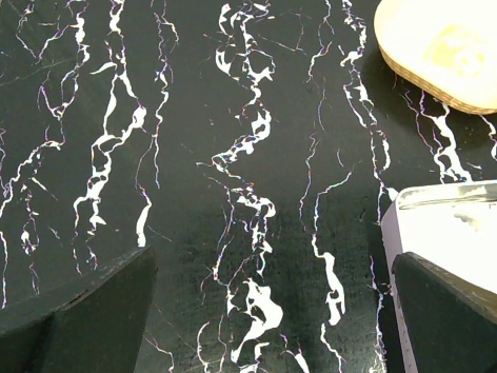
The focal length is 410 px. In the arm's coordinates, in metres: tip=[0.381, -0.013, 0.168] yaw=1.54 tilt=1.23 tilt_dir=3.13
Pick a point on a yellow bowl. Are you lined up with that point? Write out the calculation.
Yellow bowl: at (474, 28)
Spot straight below the gripper: (286, 314)
Gap right in the image ~ 0.165 m
Gap up in the image ~ 0.247 m
Image right, in the arm's axes = (cos(yaw), sin(yaw)) = (cos(1.54), sin(1.54)) = (0.031, 1.000)
Image up, in the arm's axes = (-sin(yaw), cos(yaw)) = (-1.000, 0.031)
Move = gap right * image right + gap up * image up = 0.165 * (0.031, 1.000) + 0.247 * (-1.000, 0.031) = (-0.242, 0.173) m
Target = tip + move = (0.381, -0.013) + (-0.242, 0.173) = (0.139, 0.160) m
Length of the move = sqrt((-0.242)**2 + 0.173**2) = 0.297 m
Lined up (within 0.02 m)? 0.297 >= 0.02, so no
